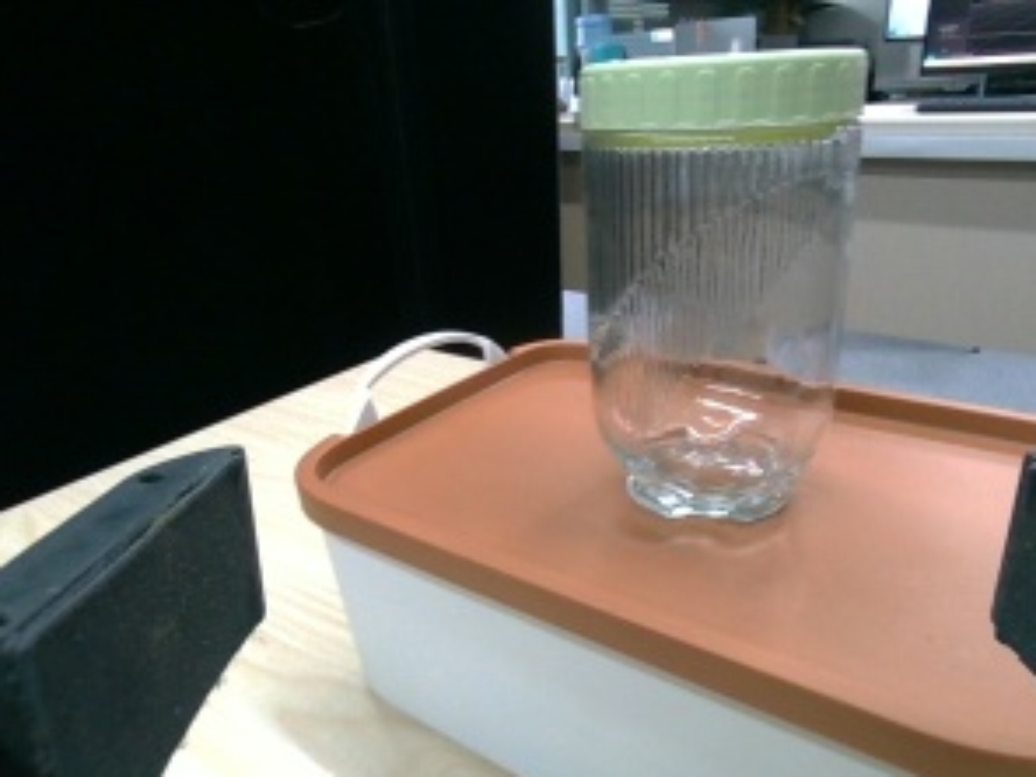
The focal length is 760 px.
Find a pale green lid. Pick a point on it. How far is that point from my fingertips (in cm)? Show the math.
Where the fingertips would meet: pixel (611, 464), depth ~ 11.2 cm
Pale green lid: pixel (785, 89), depth ~ 18.4 cm
Forward = object depth - fingertip depth = 18.4 - 11.2 = 7.2 cm
Right of the fingertips ~ 4.8 cm
Down from the fingertips ~ -8.7 cm
Total distance = sqrt(forward**2 + right**2 + down**2) = sqrt(7.2**2 + 4.8**2 + (-8.7)**2) = 12.3 cm
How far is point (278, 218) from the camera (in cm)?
129.3
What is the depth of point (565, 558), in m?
0.234
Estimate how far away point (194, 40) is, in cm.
111.8
